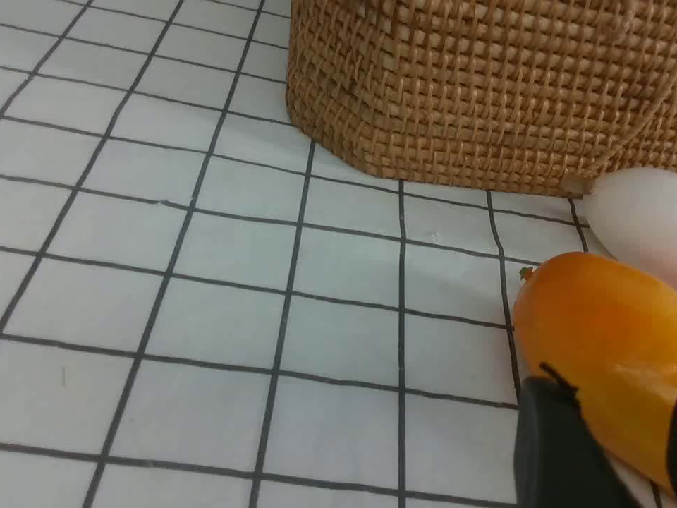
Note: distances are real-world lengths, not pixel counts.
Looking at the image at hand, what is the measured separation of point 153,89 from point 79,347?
0.550ft

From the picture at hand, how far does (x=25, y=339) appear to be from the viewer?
0.23 m

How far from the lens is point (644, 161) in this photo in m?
0.33

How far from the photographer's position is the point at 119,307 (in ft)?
0.80

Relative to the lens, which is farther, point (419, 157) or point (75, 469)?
point (419, 157)

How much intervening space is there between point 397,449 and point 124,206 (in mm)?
155

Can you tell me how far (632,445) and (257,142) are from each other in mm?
222

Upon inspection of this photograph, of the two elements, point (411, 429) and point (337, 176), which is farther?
point (337, 176)

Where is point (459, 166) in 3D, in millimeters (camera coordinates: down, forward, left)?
(-45, 327, -63)

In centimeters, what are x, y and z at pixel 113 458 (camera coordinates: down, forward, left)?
(6.4, 20.3, 7.0)

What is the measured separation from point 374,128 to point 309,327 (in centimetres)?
10.9

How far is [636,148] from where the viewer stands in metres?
0.32

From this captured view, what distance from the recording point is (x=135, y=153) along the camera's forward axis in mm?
307

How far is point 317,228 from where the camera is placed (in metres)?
0.29

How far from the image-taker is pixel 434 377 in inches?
9.69

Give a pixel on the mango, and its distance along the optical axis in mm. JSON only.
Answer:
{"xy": [608, 317], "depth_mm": 216}

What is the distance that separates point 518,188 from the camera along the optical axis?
13.34 inches

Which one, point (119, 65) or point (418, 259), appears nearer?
point (418, 259)
